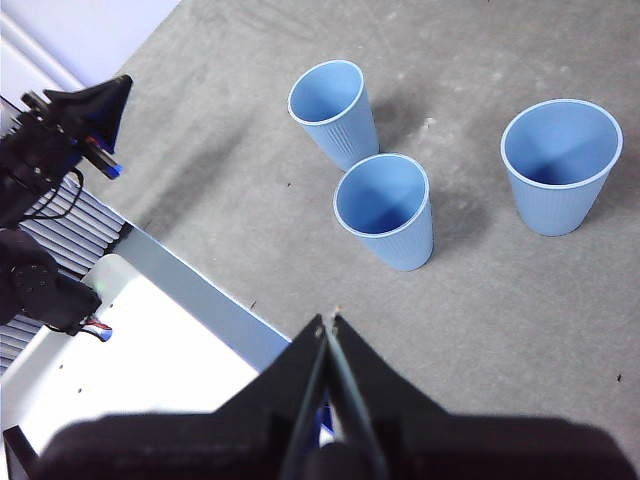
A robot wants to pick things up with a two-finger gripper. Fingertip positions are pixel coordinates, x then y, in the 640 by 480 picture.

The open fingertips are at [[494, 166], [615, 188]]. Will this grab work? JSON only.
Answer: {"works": true}

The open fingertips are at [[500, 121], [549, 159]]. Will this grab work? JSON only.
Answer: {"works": true}

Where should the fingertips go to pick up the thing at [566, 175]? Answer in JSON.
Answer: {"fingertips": [[497, 161], [621, 166]]}

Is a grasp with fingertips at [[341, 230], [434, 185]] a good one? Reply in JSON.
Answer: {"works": true}

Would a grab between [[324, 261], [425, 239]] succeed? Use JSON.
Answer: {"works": false, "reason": "slips"}

